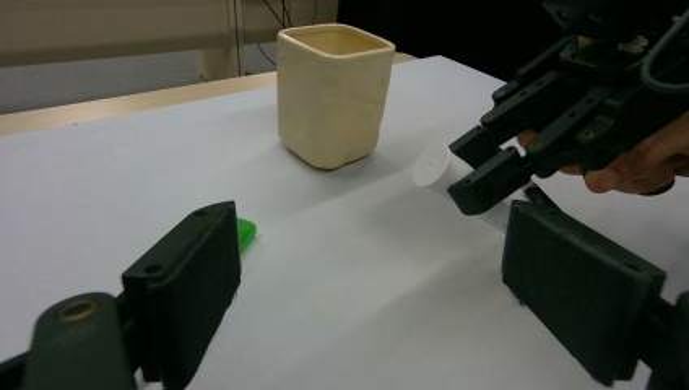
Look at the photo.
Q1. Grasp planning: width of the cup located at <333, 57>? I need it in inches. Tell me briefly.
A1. The cup located at <333, 57>: about 3.8 inches.

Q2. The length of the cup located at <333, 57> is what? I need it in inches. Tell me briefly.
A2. It's about 5.5 inches long.

